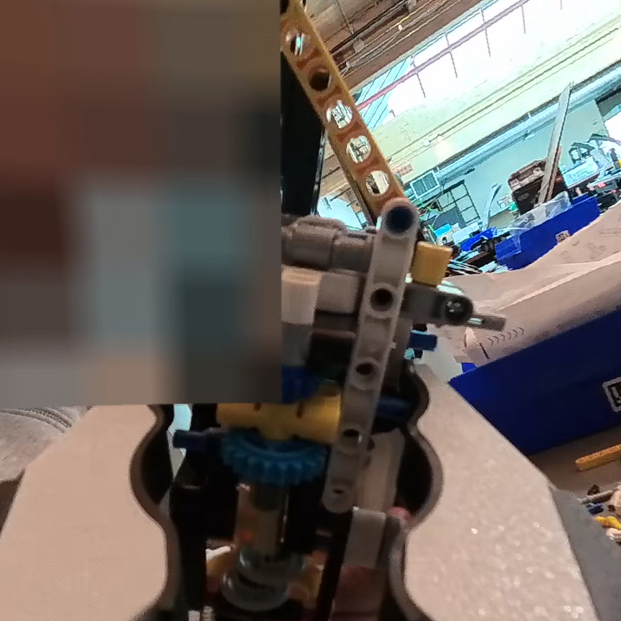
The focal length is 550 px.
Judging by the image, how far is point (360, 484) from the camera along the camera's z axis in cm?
12.7

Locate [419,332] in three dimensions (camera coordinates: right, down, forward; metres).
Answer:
(0.028, 0.008, 0.146)

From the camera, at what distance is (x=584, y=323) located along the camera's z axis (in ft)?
1.631

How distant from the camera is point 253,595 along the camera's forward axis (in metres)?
0.132

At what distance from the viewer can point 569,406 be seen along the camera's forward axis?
50.4 cm

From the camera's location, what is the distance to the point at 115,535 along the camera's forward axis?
0.075 metres

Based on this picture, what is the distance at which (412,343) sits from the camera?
144 millimetres

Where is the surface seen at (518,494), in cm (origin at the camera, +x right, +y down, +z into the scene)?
(3.3, 3.0, 8.6)

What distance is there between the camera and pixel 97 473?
3.45 inches

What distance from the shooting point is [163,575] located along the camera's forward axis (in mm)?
68

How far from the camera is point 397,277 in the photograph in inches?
4.74
